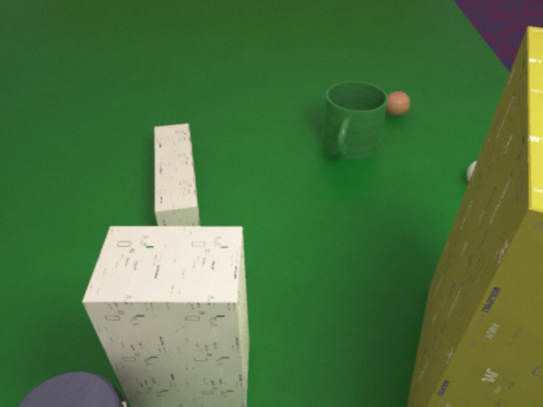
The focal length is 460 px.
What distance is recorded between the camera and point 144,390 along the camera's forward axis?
378 mm

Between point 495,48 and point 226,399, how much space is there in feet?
11.00

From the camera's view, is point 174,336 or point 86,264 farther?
point 86,264

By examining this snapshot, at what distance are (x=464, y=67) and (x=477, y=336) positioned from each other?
793 mm

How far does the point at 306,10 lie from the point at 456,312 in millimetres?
1005

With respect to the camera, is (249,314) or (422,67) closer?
(249,314)

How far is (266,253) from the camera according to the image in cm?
54.3

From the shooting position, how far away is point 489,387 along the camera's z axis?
260mm

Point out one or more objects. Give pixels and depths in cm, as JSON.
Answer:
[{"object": "ball", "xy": [397, 103], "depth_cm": 74.0}]

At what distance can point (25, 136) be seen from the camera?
72.2 cm

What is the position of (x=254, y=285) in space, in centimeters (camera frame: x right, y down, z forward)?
(-1.9, 9.1, 50.9)

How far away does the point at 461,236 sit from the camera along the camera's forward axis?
355mm

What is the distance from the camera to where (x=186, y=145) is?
64.2cm

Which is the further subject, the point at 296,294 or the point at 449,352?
the point at 296,294

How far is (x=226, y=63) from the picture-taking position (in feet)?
3.00

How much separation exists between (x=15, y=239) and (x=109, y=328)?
0.32m

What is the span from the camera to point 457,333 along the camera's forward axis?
25.9 centimetres

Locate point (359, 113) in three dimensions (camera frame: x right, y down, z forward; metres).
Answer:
(0.120, -0.123, 0.627)
